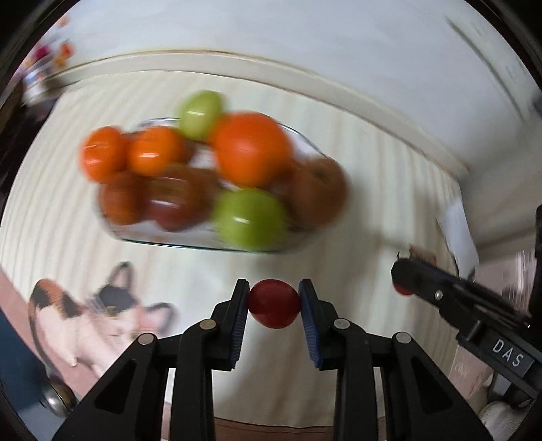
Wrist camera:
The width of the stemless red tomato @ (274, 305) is 0.03 meters.
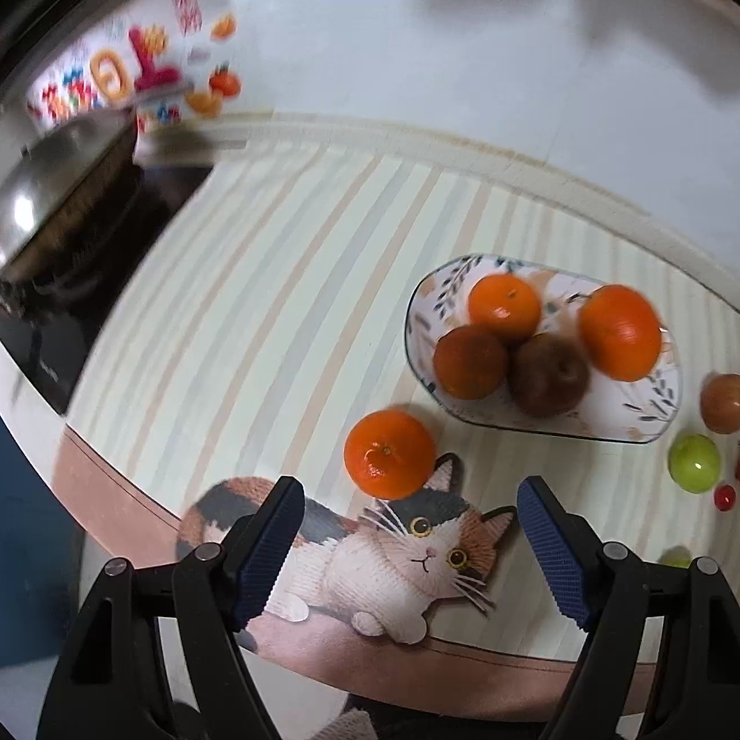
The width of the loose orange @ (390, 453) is 0.06 meters.
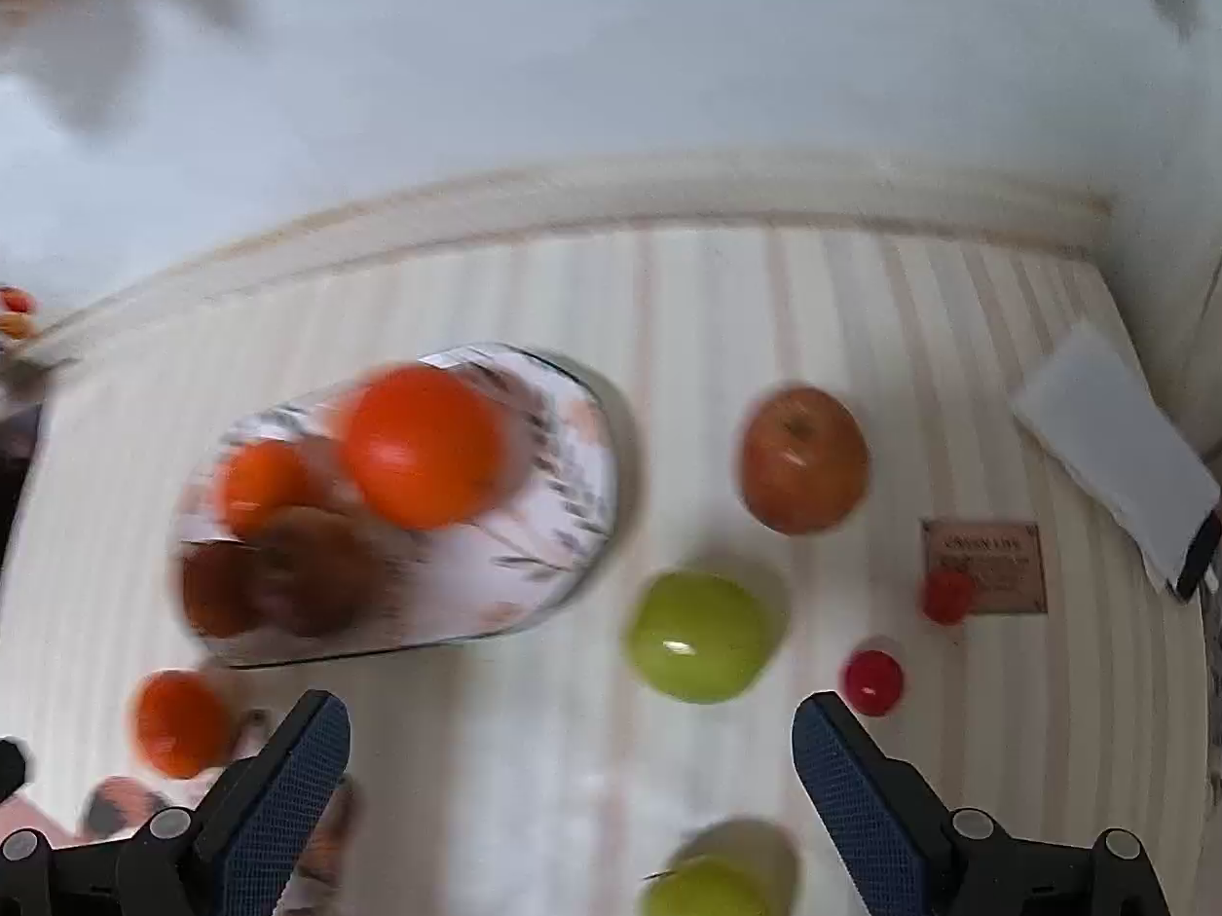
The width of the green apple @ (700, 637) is 0.06 meters.
